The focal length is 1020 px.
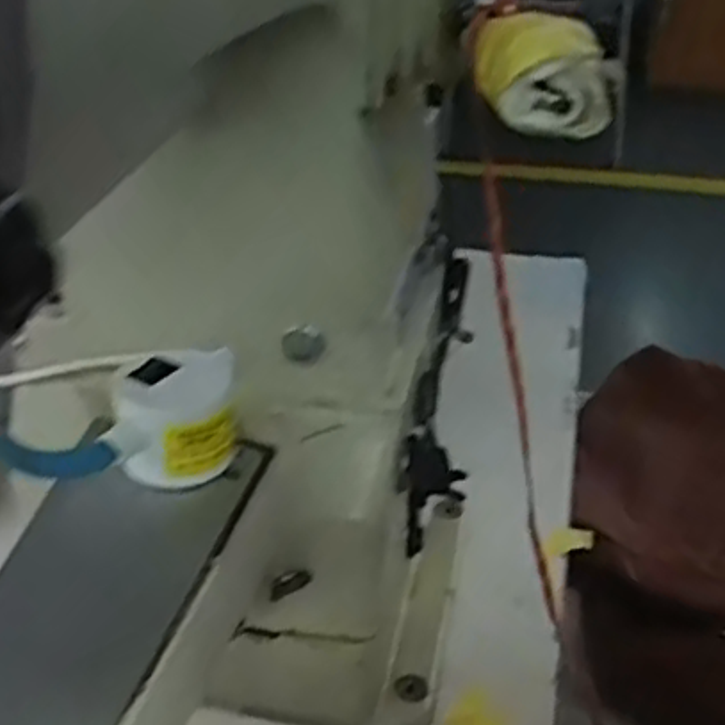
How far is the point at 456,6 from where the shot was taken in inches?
13.27

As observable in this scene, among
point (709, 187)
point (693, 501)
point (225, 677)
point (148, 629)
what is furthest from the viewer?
point (709, 187)

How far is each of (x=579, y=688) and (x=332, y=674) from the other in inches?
12.31

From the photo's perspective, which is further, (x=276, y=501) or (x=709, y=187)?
(x=709, y=187)

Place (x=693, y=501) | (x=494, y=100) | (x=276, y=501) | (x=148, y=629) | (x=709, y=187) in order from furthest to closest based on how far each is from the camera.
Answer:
(x=709, y=187) > (x=693, y=501) > (x=276, y=501) > (x=494, y=100) > (x=148, y=629)

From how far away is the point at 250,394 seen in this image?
0.37m

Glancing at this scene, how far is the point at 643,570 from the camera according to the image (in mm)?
676

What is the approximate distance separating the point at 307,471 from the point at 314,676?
0.12 m

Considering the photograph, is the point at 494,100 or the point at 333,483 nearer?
the point at 494,100

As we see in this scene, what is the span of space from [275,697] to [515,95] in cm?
26.9

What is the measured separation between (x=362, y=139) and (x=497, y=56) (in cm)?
4.8

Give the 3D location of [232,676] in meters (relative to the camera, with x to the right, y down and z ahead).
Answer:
(-0.055, 0.133, 0.429)

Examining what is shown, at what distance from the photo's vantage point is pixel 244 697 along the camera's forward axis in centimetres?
43.0

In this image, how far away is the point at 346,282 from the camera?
34.5cm

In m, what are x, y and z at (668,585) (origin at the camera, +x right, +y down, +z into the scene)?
(0.205, 0.149, 0.666)

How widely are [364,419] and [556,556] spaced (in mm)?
215

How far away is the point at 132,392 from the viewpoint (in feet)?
1.04

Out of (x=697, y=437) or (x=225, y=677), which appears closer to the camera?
(x=225, y=677)

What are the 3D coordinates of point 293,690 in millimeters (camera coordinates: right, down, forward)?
(-30, 139, 426)

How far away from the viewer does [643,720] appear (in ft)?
2.17

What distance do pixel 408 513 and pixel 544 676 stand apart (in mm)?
97

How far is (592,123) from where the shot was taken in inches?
11.65

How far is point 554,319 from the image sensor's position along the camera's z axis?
27.61 inches
